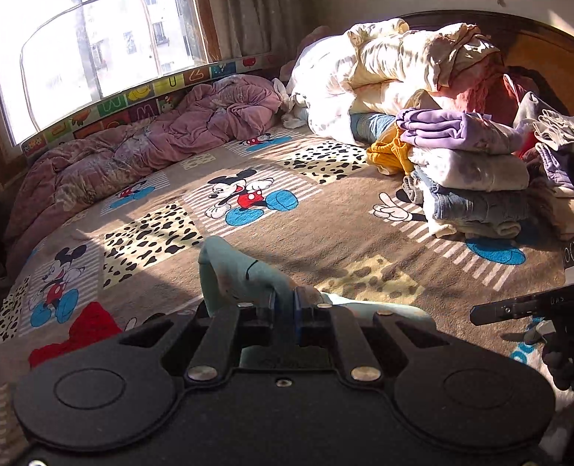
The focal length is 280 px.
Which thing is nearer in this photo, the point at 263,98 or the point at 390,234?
the point at 390,234

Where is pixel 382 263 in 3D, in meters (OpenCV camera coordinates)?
(0.163, 0.052, 0.454)

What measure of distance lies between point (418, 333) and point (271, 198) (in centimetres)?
64.7

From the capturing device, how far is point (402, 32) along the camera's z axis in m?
0.755

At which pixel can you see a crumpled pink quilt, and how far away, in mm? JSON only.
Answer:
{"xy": [154, 145], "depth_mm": 1121}

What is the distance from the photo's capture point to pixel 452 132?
1.286 feet

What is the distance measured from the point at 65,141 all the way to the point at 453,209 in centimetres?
168.6

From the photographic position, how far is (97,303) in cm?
42.2

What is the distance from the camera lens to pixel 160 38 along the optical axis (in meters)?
1.196

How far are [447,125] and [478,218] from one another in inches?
7.08

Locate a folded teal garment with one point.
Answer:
[243,275]

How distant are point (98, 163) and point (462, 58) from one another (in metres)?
1.482

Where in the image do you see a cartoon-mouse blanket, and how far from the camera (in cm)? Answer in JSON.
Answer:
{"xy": [320, 227], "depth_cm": 56.6}

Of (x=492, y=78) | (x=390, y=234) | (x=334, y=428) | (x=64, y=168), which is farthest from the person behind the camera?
(x=64, y=168)

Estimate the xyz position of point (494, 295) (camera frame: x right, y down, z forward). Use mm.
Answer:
(327, 100, 337)

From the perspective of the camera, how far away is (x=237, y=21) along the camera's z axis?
1.299 m

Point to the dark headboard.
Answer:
[543, 38]

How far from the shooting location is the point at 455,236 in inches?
18.44

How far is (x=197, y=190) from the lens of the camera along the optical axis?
841mm

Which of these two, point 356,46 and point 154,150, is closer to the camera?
point 356,46

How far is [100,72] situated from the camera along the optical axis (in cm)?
110.2

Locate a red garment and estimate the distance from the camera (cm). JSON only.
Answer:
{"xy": [87, 329], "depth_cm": 35.2}
